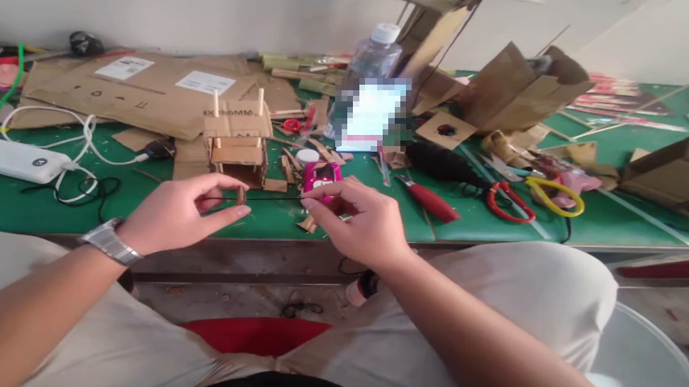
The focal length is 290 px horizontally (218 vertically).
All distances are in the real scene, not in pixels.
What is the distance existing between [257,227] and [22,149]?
1.289 ft

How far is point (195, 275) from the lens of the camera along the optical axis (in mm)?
930

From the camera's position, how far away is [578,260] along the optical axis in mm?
420

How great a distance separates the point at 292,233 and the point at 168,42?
2.217 ft

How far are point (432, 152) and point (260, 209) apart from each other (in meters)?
0.304

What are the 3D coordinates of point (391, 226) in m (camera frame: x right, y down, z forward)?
(0.043, 0.044, 0.306)

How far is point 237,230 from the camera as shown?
0.383 meters

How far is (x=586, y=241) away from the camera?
1.850 feet

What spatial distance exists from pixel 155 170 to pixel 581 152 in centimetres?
78.5

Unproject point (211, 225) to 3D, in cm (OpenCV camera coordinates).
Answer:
(-13.4, 4.3, 27.7)

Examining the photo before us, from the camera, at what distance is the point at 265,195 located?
0.439 metres

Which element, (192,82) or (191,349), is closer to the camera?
(191,349)

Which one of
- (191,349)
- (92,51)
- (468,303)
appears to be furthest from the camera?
(92,51)

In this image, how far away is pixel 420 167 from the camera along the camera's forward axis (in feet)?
1.808

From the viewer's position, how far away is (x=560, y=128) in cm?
79.4

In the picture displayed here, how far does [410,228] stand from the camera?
1.559 ft

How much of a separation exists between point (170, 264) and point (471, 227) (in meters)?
0.982

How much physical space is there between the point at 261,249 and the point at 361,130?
76.8cm

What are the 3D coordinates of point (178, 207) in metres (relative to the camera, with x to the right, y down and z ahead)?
(-0.163, 0.018, 0.262)

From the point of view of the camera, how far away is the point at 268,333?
55.4cm

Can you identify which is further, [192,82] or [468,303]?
[192,82]

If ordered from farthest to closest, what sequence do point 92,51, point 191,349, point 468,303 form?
1. point 92,51
2. point 191,349
3. point 468,303

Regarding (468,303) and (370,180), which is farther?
(370,180)
